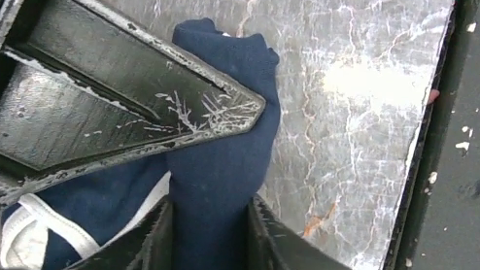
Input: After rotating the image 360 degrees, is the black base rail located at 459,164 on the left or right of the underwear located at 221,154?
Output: Right.
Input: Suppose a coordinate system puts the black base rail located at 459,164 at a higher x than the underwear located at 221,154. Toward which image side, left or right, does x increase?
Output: Right.
